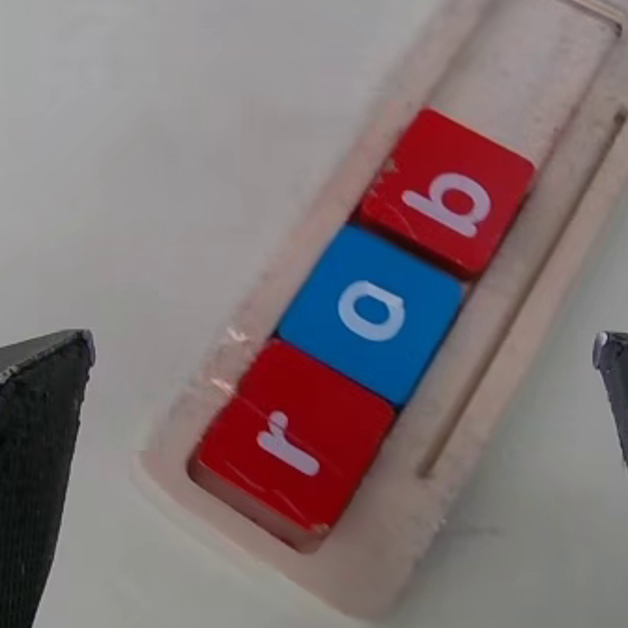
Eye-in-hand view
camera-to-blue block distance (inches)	6.2
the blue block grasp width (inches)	1.2
